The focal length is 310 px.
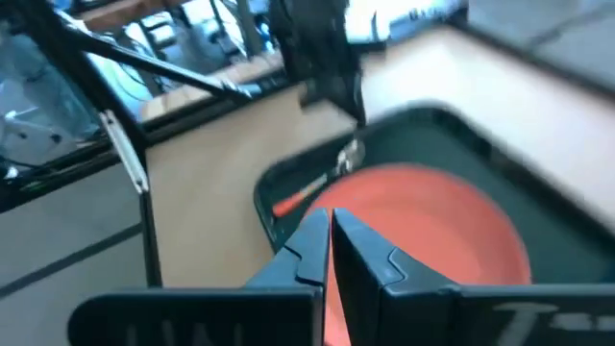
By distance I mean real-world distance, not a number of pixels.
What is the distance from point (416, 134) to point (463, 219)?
0.650ft

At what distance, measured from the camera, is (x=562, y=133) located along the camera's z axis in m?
0.48

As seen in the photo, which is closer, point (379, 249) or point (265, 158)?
point (379, 249)

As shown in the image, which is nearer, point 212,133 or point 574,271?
point 574,271

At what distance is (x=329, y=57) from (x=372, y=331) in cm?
38.2

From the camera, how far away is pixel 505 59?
64.7 centimetres

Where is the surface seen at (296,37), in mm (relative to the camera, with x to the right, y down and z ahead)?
(-11, -153, 357)

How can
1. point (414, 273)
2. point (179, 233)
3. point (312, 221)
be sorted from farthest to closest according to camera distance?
point (179, 233)
point (312, 221)
point (414, 273)

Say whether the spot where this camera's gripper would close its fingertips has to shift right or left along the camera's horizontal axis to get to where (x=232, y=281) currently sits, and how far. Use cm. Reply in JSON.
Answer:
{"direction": "left", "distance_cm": 11.2}

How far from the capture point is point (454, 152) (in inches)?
20.23

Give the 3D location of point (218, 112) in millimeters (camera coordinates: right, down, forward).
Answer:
(-194, -131, 690)

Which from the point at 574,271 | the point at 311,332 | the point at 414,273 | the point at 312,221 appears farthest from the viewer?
the point at 574,271

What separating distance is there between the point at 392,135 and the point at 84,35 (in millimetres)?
519

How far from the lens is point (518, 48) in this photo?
63.6 centimetres

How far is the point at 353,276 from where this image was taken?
0.08 meters

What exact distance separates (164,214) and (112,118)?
7.92 inches

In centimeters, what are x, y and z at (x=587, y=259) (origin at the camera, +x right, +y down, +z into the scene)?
(32.1, 10.0, 35.3)

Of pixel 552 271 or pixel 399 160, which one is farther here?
pixel 399 160

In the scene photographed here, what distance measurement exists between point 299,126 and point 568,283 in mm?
456

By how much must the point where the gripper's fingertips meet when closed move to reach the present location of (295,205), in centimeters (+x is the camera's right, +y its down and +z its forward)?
(-2.7, 3.3, 38.2)

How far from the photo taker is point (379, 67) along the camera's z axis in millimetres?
750

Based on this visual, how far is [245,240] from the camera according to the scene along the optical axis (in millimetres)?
468

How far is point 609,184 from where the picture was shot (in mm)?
408

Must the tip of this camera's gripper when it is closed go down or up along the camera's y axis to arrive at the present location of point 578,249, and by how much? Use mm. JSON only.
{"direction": "down", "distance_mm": 72}

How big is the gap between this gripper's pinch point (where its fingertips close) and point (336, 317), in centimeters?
29.3

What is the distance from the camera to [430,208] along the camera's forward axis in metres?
0.44

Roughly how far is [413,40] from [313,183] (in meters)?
0.53
